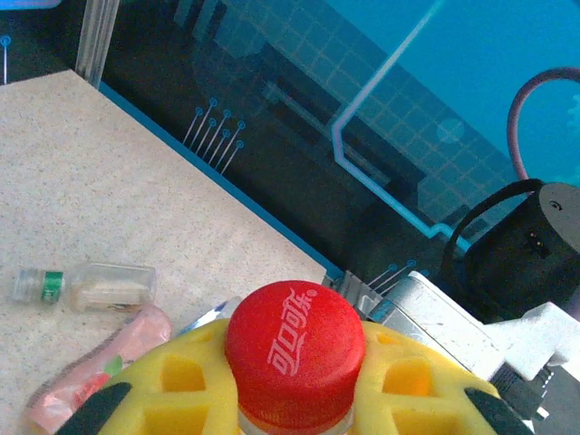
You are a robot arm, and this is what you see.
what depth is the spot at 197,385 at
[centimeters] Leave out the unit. 6.2
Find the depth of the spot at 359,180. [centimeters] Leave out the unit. 70.0
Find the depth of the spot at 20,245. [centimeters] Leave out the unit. 48.2
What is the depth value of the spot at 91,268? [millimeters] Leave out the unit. 459
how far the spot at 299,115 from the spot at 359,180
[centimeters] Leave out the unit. 17.2
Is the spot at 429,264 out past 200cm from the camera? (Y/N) N
